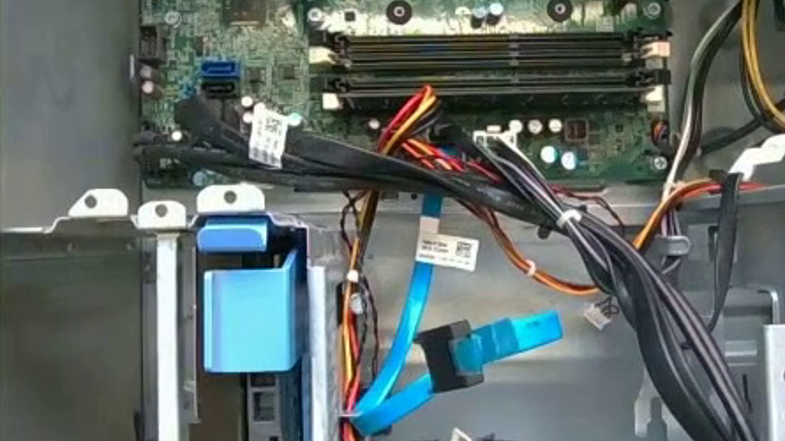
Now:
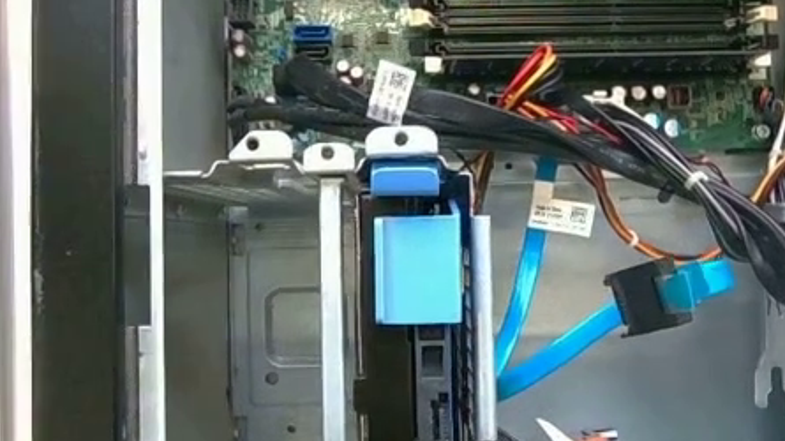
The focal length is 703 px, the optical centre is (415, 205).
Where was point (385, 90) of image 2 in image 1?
[262, 134]
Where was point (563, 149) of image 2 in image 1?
[441, 188]
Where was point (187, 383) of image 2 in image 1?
[78, 414]
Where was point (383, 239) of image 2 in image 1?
[212, 291]
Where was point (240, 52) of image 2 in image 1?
[149, 88]
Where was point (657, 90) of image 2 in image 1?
[553, 124]
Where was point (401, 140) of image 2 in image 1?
[230, 198]
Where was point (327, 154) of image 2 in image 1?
[160, 211]
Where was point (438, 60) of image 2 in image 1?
[335, 98]
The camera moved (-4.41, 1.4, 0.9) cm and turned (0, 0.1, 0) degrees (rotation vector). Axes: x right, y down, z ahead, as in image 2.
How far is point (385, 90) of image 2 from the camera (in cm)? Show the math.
Match in image 1: (262, 134)
Lens distortion: small
Without the rotation = (262, 134) rotated by (0, -0.1, 0) degrees = (261, 134)
Disparity in x = 261 − 385 = -124 px
Pixels from centre = 261 − 415 = -154 px
Depth = (focal length × move right − pixels from centre × move ahead) / disparity = (703 × (-4.41) − (-154) × 0.9) / (-124) = (-3100.23 − (-138.6)) / (-124) = -2961.63 / (-124) = 23.9 cm
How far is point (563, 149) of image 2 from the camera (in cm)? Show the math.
Match in image 1: (441, 188)
Lens distortion: small
Without the rotation = (441, 188) rotated by (0, -0.1, 0) degrees = (440, 188)
Disparity in x = 440 − 563 = -123 px
Pixels from centre = 440 − 415 = 25 px
Depth = (focal length × move right − pixels from centre × move ahead) / disparity = (703 × (-4.41) − 25 × 0.9) / (-123) = (-3100.23 − 22.5) / (-123) = -3122.73 / (-123) = 25.4 cm
